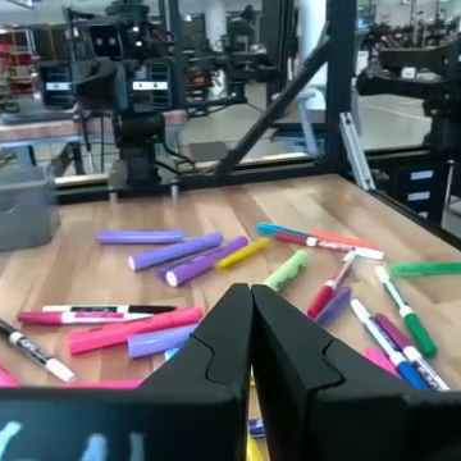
(1) Robot, how far are your fingertips from the markers @ (177,256) in m? Roughly is fine.
Solution: Roughly 0.40 m
